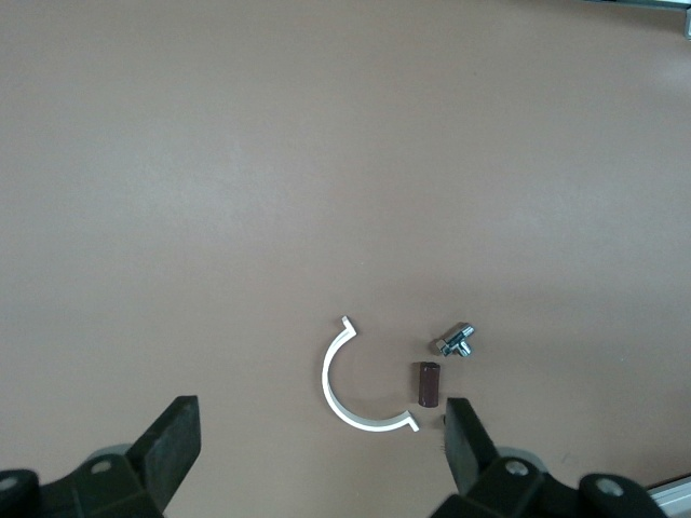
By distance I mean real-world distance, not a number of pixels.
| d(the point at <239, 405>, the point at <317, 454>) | 5.6 in |
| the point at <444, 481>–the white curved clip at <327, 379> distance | 9.7 in |
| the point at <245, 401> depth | 24.8 in |
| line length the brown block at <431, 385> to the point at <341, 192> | 12.2 in |
